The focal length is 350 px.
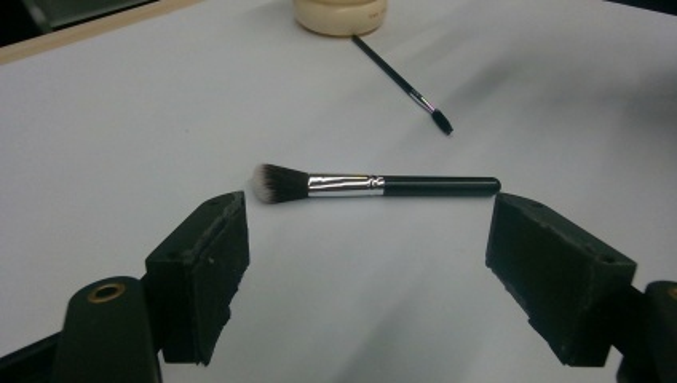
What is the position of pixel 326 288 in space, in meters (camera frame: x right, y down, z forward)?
(-0.006, 0.049, 0.178)

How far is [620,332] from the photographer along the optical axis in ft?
0.22

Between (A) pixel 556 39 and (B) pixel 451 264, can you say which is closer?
(B) pixel 451 264

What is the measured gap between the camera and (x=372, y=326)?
0.544 ft

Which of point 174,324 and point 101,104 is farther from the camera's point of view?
point 101,104

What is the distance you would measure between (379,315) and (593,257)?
0.384ft

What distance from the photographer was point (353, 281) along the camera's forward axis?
0.593 ft

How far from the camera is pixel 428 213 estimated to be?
0.698ft

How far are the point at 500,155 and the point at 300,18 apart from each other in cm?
25.0

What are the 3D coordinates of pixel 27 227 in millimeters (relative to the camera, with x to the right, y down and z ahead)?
(-178, 20, 197)

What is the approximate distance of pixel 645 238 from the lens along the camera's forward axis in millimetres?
205

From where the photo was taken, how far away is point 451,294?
178mm

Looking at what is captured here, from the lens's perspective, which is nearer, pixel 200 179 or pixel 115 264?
pixel 115 264

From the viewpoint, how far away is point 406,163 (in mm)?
241

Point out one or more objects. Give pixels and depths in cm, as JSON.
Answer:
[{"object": "fluffy powder brush", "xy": [376, 185], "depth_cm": 21.8}]

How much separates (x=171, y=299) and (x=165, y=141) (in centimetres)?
21.2

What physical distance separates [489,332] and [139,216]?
20.1 cm

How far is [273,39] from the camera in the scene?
35.6cm
